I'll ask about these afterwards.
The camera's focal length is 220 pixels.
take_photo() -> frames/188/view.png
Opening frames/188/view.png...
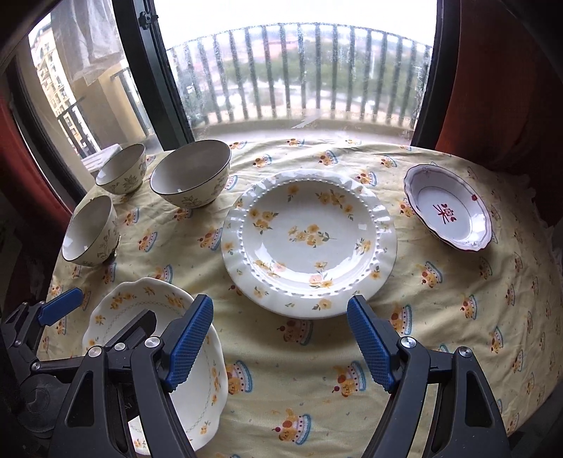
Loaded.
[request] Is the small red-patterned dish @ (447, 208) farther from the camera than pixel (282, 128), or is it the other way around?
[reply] pixel (282, 128)
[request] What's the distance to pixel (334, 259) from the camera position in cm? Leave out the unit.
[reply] 24.9
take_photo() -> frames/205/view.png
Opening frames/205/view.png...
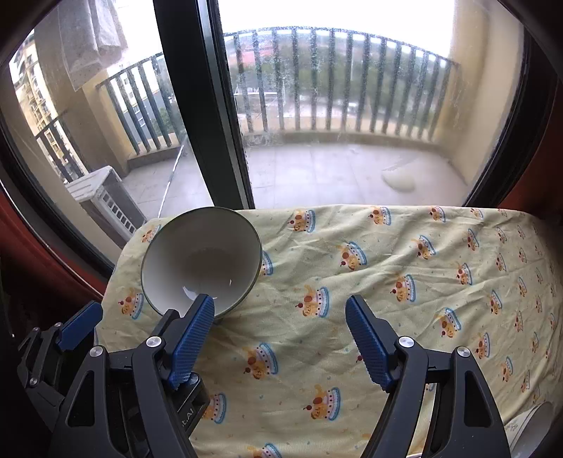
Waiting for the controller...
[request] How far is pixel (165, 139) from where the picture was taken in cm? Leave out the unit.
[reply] 175.1
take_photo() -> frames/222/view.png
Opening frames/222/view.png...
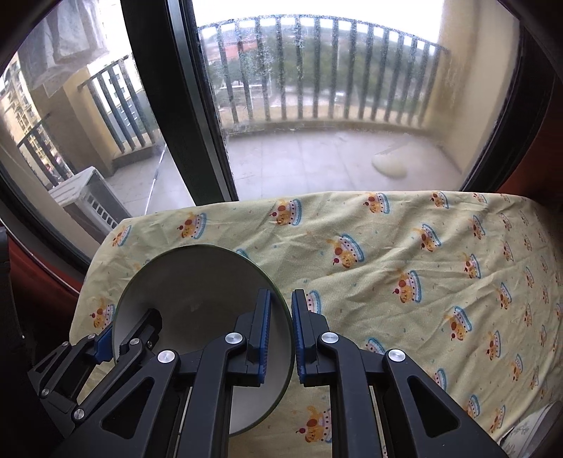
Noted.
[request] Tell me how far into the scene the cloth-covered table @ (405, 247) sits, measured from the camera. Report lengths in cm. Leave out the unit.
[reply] 22.1
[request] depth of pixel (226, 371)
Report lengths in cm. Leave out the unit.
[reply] 6.4
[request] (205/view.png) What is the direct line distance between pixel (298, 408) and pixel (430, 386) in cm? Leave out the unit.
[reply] 15.0
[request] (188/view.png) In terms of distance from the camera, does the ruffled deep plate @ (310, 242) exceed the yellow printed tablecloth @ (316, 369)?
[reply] yes
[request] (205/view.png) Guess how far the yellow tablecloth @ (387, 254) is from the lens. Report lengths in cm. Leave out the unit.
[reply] 26.1
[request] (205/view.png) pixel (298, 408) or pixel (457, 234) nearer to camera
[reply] pixel (298, 408)
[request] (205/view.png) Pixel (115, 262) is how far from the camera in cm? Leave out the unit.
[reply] 94.3
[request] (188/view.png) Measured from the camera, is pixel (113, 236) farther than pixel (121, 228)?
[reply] no
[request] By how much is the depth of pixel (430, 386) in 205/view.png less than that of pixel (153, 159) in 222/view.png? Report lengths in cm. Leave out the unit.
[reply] 146.6
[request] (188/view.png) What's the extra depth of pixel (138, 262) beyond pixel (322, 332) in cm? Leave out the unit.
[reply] 6.3
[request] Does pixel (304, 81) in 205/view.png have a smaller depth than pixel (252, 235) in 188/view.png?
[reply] no
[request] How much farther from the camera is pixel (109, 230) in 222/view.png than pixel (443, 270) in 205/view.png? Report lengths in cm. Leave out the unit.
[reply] 81.2
